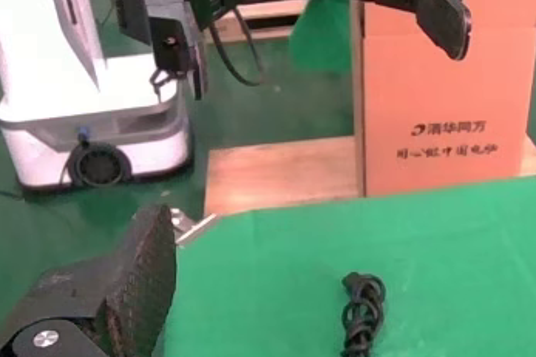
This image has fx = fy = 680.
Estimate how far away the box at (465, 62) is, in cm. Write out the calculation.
Real size ≈ 38.5 cm
Endpoints: (355, 67), (535, 59)
Size in pixels = √((535 − 355)² + (67 − 59)²) = 180 px
Depth = focal length × real size ÷ size in pixels = 680 × 38.5 ÷ 180 = 145.4 cm
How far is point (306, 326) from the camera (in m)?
0.780
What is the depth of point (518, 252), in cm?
87.4
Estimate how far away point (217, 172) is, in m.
2.102
